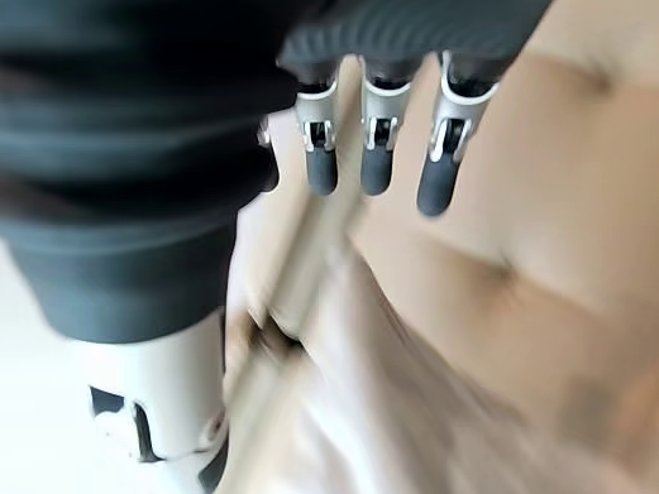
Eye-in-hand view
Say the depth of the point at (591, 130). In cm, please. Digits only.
42.8

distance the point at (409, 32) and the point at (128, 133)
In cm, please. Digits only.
5.1

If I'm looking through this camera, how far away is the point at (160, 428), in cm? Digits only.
8.6

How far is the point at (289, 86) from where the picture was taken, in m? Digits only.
0.068

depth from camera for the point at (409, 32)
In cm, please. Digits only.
7.3

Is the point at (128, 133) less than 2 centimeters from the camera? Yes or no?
No.

